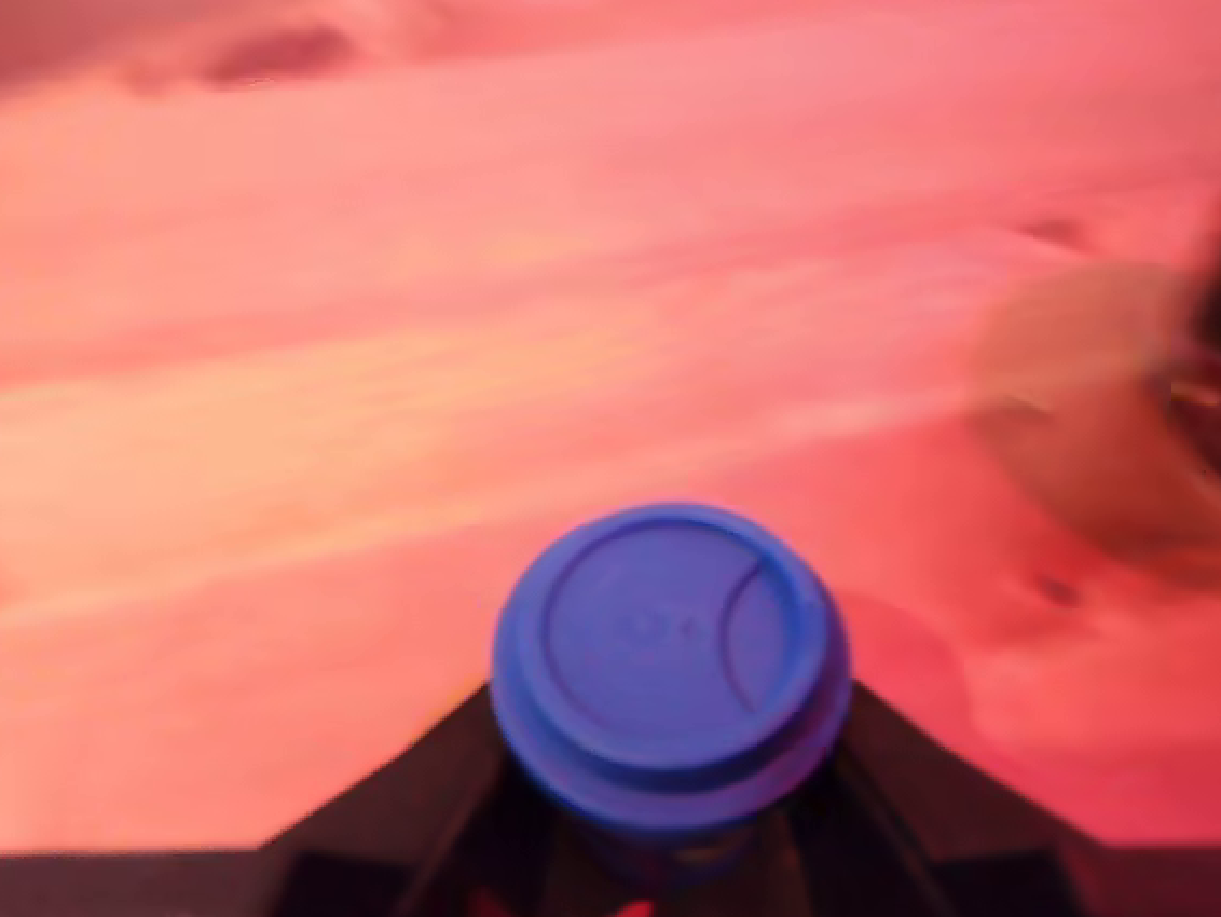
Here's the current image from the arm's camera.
open gripper how much for the blue coffee capsule at column 669, row 654?
A) 123 mm
B) 49 mm
C) 78 mm
D) 31 mm
D) 31 mm

How far is the reddish wooden table at column 361, row 352 from where the picture was taken?
A) 176 mm
B) 426 mm
C) 273 mm
A) 176 mm

Range to the blue coffee capsule at column 669, row 654?
A) 12 mm
B) 90 mm
C) 24 mm
D) 46 mm
B) 90 mm

